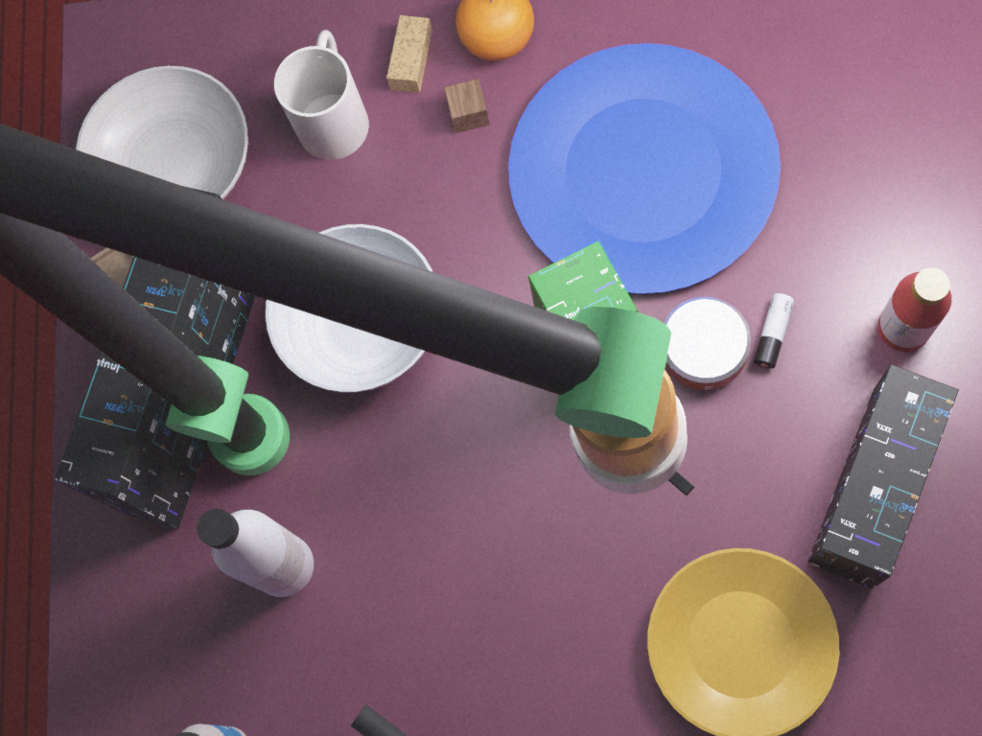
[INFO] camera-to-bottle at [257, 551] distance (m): 1.18
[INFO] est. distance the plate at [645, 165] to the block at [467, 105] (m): 0.19
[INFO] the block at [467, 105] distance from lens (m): 1.41
